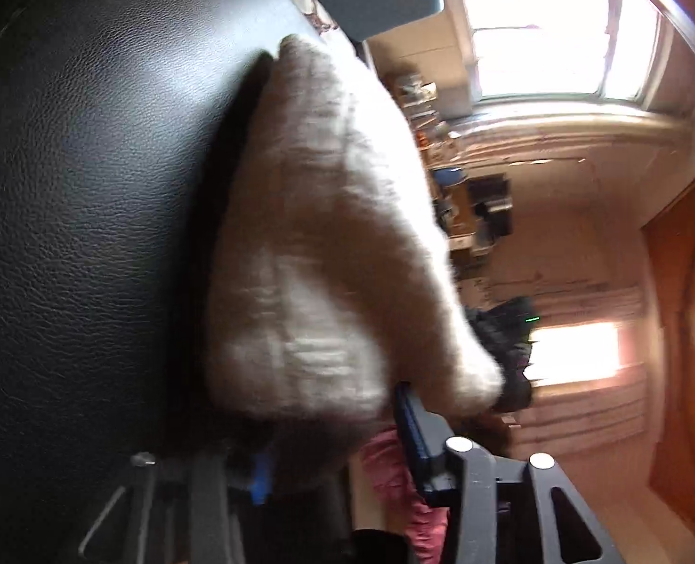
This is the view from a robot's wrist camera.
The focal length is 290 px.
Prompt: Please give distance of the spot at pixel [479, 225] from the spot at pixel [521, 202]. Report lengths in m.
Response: 0.62

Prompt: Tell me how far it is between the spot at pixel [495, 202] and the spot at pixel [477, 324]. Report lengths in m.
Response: 2.52

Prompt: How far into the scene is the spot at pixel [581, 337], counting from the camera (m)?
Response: 2.26

